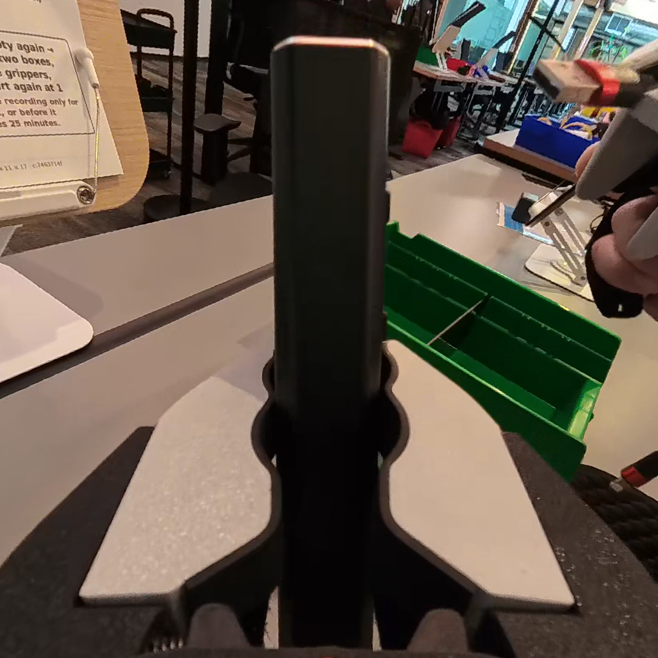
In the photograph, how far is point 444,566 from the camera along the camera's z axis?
6.2 cm

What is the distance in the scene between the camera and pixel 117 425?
329 mm

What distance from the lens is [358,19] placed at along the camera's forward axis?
1513 millimetres

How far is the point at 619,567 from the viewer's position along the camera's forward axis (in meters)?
0.062

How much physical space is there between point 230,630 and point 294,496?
0.045 m

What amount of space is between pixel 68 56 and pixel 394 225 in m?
0.351

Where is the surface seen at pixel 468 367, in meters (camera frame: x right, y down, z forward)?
(0.165, 0.051, 0.514)

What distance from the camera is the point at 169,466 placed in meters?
0.081

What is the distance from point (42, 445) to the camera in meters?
0.299

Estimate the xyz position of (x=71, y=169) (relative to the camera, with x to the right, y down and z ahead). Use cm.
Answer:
(-17.2, -10.3, 31.4)

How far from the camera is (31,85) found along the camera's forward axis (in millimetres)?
292

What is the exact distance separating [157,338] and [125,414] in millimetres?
101

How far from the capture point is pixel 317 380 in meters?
0.095

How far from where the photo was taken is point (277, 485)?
77 millimetres

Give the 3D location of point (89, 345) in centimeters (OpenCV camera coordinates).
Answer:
(-21.0, 1.9, 39.2)
